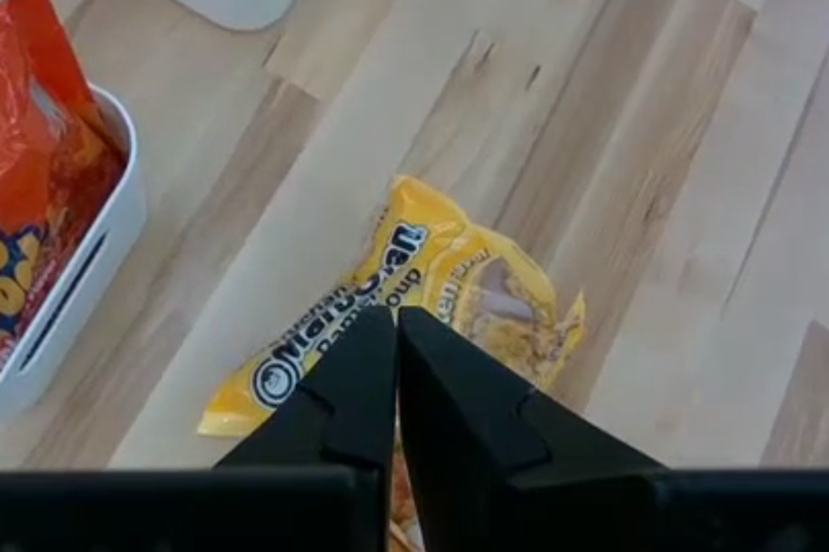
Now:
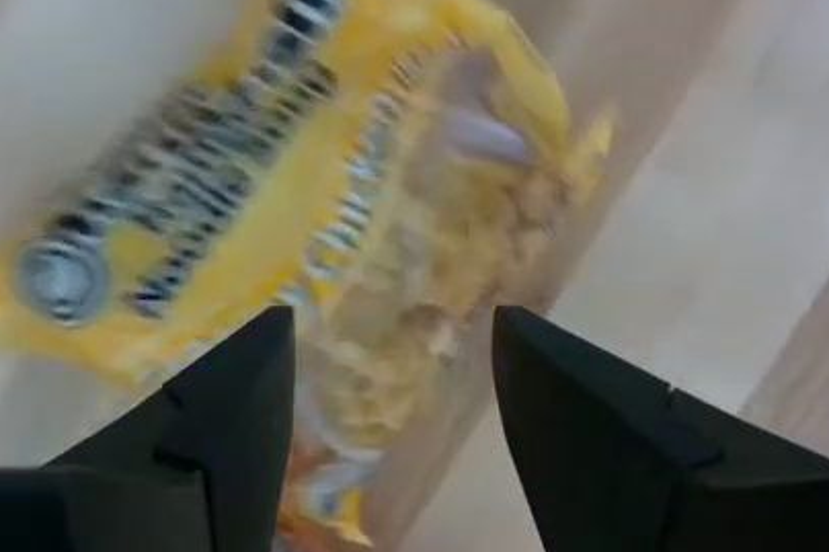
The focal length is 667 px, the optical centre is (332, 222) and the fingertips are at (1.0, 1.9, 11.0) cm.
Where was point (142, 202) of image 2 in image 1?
[321, 338]
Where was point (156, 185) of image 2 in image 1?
[330, 329]
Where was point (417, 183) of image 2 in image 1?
[471, 332]
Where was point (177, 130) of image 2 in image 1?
[342, 301]
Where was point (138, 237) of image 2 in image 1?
[316, 357]
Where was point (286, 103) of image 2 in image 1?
[397, 289]
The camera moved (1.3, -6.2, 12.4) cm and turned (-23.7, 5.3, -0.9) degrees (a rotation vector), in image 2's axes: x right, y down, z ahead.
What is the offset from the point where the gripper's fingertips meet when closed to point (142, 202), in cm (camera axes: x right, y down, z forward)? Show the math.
Same point in image 1: (321, 338)
Lens distortion: small
With the camera's turn undone = (321, 338) rotated by (23.7, -5.3, 0.9) degrees = (258, 57)
Shift in y = 57 - 202 = -145 px
Pixels from centre = 57 - 222 = -165 px
Depth = (focal length * move down - pixels from centre * move ahead) / shift = (667 * (-6.2) - (-165) * 12.4) / (-145) = (-4135.4 - (-2046)) / (-145) = -2089.4 / (-145) = 14.4 cm
Right of the camera = (x - centre x) * depth / focal length = (142 - 332) * 14.4 / 667 = -4.1 cm
Down from the camera = (y - centre y) * depth / focal length = (202 - 222) * 14.4 / 667 = -0.4 cm
Offset = (right, down, depth) - fingertips = (-4.1, -0.4, 14.4) - (1.0, 1.9, 11.0) = (-5.1, -2.3, 3.4) cm
If I closed now, would that point be between the fingertips? no
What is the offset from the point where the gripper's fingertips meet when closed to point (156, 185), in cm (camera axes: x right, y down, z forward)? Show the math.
Same point in image 1: (330, 329)
Lens distortion: small
With the camera's turn undone = (330, 329) rotated by (23.7, -5.3, 0.9) degrees = (267, 48)
Shift in y = 48 - 185 = -137 px
Pixels from centre = 48 - 222 = -174 px
Depth = (focal length * move down - pixels from centre * move ahead) / shift = (667 * (-6.2) - (-174) * 12.4) / (-137) = (-4135.4 - (-2157.6)) / (-137) = -1977.8 / (-137) = 14.4 cm
Right of the camera = (x - centre x) * depth / focal length = (156 - 332) * 14.4 / 667 = -3.8 cm
Down from the camera = (y - centre y) * depth / focal length = (185 - 222) * 14.4 / 667 = -0.8 cm
Offset = (right, down, depth) - fingertips = (-3.8, -0.8, 14.4) - (1.0, 1.9, 11.0) = (-4.8, -2.7, 3.4) cm
If I closed now, would that point be between the fingertips? no
